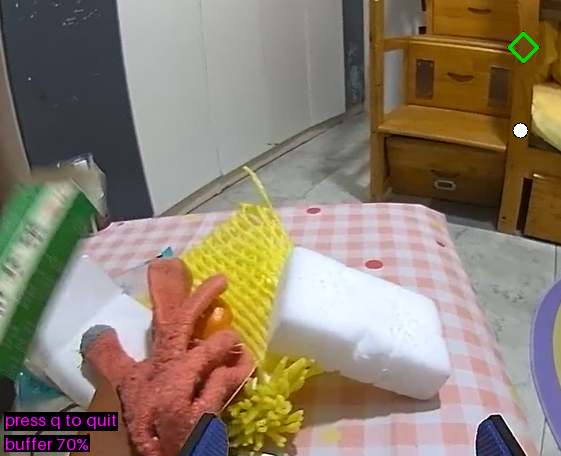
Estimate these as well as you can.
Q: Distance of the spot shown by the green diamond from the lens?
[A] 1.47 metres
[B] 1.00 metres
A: B
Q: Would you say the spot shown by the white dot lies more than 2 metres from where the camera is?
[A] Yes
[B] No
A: B
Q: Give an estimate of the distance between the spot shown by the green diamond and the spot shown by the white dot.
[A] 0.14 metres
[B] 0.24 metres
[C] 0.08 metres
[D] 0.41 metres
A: B
